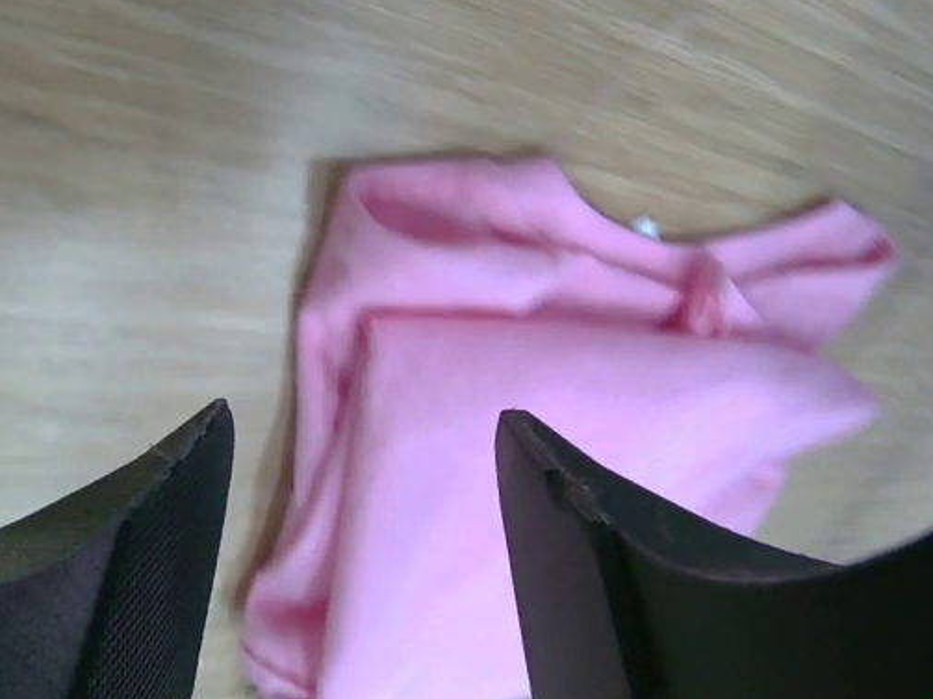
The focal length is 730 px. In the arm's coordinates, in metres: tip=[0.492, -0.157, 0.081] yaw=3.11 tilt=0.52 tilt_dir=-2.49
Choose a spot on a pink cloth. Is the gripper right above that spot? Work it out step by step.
Pink cloth: pixel (472, 293)
Spot straight below the gripper: (272, 273)
Error right in the picture ≈ 0.057 m
Error up in the picture ≈ -0.013 m
Picture right, in the arm's axes = (cos(yaw), sin(yaw)) = (cos(3.11), sin(3.11)) = (-1.000, 0.032)
Picture up, in the arm's axes = (-sin(yaw), cos(yaw)) = (-0.032, -1.000)
Move = error right · picture right + error up · picture up = 0.057 · (-1.000, 0.032) + (-0.013) · (-0.032, -1.000) = (-0.057, 0.015) m
New position = tip + move = (0.492, -0.157) + (-0.057, 0.015) = (0.435, -0.142) m
Distance to move = √((-0.057)² + 0.015²) = 0.059 m
Lined up (within 0.02 m)? 0.059 ≥ 0.02, so no
